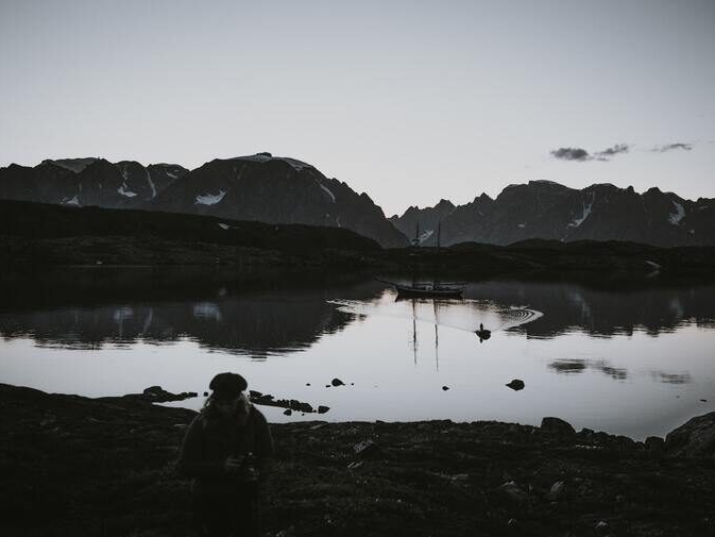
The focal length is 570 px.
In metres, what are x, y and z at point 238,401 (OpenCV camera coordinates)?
(-1.96, 2.19, 9.31)

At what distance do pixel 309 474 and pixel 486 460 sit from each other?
810 cm

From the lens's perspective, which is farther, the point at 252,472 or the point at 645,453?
the point at 645,453

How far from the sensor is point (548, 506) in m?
17.6

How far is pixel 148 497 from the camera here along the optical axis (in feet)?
51.6

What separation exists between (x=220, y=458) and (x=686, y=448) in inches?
1004

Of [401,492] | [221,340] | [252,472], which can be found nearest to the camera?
[252,472]

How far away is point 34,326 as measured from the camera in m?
73.6

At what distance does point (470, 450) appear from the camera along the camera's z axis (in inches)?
968

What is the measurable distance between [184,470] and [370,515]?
23.6 ft

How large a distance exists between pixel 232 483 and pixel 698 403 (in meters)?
45.2

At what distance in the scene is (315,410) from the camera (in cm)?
3816

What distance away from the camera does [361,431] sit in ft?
94.4

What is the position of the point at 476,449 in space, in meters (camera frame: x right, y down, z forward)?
(5.19, 7.89, 24.74)

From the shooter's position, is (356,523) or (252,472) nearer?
(252,472)

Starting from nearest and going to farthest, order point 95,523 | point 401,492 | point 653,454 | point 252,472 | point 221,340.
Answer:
point 252,472 → point 95,523 → point 401,492 → point 653,454 → point 221,340

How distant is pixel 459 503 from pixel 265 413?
21.7 metres

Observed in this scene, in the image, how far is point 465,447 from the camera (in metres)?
25.0

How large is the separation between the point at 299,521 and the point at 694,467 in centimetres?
1707

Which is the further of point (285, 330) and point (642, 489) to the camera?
point (285, 330)

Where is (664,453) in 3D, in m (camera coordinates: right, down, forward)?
(14.20, 8.57, 26.32)

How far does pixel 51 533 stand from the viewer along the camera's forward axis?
13.0 meters

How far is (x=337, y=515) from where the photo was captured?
14.5 metres
